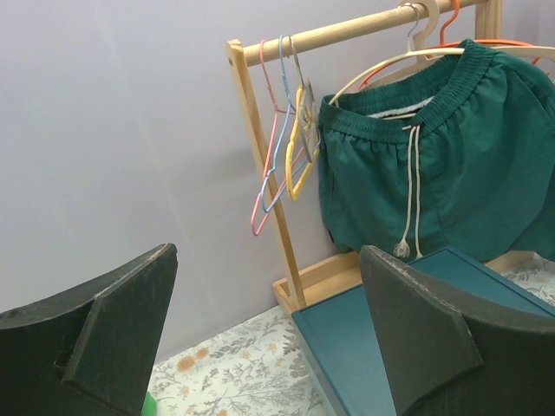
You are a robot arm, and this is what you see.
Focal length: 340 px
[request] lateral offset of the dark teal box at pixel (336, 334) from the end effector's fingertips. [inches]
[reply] 4.0 in right.
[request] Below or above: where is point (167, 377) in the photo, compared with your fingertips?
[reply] Below.
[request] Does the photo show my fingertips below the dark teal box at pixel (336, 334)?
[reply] No.
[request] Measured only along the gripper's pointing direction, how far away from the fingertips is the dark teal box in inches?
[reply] About 4.2 in.
